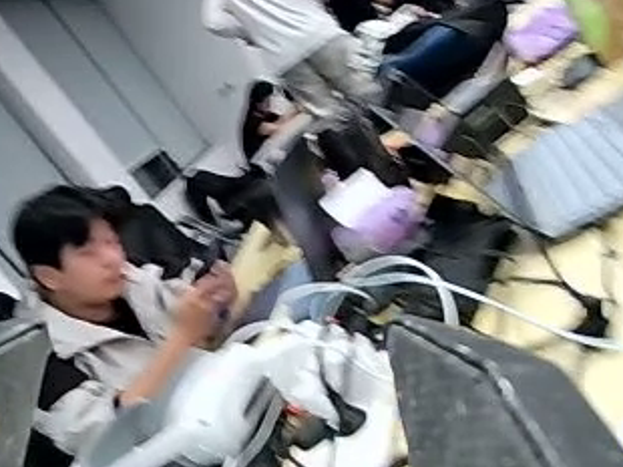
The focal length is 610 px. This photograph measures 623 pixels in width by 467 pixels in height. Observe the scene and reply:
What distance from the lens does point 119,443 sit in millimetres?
773

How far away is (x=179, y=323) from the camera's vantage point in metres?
1.140

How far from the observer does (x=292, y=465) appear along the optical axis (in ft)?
2.033

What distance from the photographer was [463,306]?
68.9cm

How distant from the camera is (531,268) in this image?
69.6 centimetres

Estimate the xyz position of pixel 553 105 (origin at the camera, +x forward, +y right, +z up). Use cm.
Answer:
(117.0, 41.1, 21.6)

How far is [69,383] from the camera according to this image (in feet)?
3.670

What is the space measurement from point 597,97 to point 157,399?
33.02 inches

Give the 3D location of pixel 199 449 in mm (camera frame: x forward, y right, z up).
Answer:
(625, -118, -231)

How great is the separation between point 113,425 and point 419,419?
823 millimetres

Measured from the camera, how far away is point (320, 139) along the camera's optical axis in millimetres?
1150

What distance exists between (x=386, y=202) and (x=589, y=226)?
1.317 feet

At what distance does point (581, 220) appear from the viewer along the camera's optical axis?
2.324 ft

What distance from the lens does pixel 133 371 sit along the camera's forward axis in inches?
47.13

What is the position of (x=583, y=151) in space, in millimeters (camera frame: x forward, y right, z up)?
(871, 345, 101)
